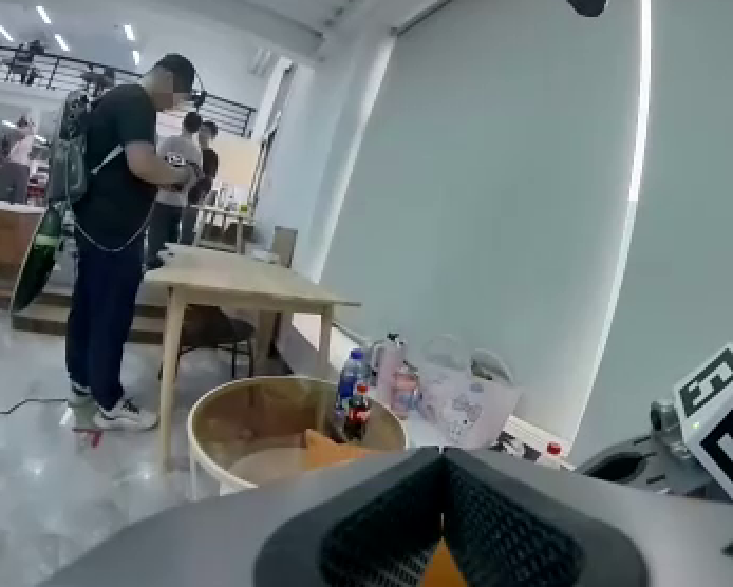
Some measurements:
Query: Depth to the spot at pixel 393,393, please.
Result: approx. 1.11 m
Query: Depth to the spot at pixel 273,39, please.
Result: approx. 2.44 m
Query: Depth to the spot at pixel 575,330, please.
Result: approx. 0.77 m
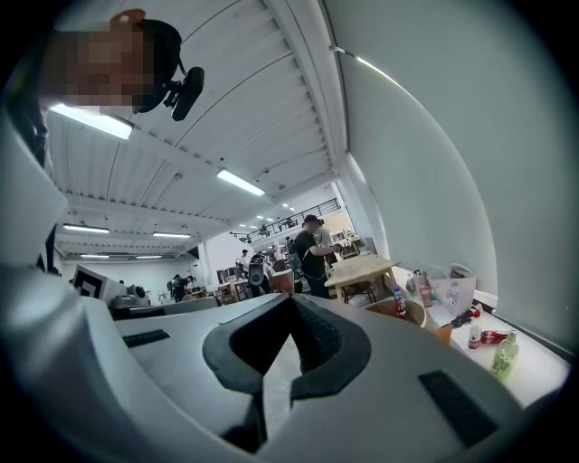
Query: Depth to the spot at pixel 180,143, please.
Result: approx. 1.38 m
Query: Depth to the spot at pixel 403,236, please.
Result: approx. 1.30 m
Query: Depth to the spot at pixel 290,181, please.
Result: approx. 3.31 m
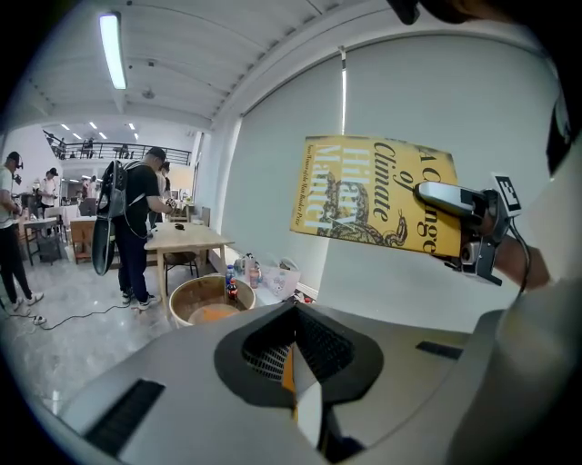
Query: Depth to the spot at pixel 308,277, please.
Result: approx. 1.01 m
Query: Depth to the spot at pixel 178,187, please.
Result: approx. 3.72 m
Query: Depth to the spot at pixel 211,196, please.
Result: approx. 1.96 m
